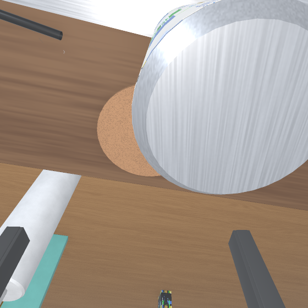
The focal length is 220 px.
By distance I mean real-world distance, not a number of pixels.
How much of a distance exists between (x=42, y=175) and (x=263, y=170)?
53.1 cm

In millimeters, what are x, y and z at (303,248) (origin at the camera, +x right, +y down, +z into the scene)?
(940, 594, 1386)

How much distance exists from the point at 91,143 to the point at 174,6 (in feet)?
0.442

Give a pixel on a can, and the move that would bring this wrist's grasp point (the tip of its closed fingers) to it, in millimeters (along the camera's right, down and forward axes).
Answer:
[225, 94], offset (28, -54, -60)

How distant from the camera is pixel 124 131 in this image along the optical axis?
0.202 metres

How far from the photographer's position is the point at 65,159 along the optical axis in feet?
0.742

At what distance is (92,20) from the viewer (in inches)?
6.21

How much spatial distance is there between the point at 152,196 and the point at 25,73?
1042 mm

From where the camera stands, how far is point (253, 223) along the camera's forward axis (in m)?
1.270

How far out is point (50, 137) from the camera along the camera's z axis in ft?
0.696

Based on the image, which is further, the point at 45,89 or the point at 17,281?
the point at 17,281

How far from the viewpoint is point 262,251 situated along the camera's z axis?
55.76 inches

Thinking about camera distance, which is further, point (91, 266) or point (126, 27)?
point (91, 266)

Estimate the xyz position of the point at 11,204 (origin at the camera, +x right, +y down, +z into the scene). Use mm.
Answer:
(-805, 284, 1241)

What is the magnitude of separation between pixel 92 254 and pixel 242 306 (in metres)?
1.348

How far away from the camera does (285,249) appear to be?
1.400 meters

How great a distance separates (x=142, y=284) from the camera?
1683 mm

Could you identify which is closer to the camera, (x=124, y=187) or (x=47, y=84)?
(x=47, y=84)
